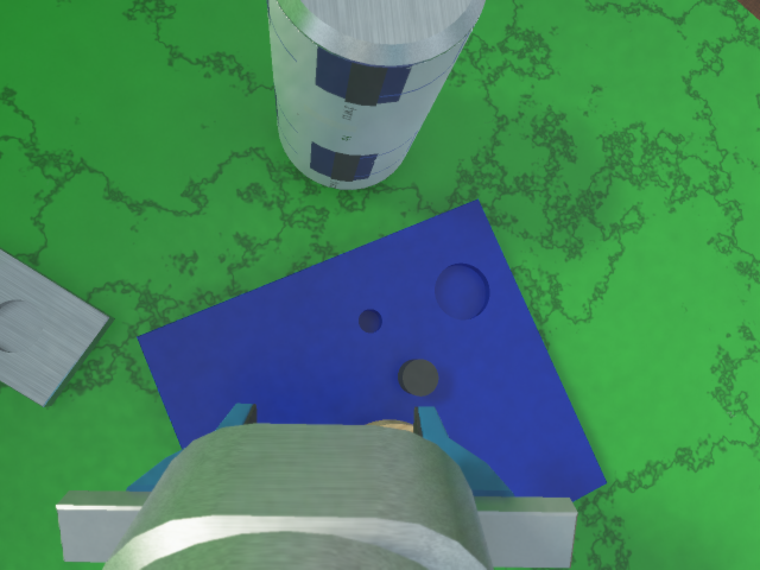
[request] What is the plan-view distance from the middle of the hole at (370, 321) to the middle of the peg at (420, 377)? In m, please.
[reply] around 0.032 m
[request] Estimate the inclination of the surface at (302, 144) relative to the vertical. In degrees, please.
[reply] around 0°
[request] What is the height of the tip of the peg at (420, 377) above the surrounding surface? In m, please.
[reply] around 0.012 m
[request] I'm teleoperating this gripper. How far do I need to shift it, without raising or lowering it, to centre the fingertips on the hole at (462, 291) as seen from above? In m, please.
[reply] around 0.081 m
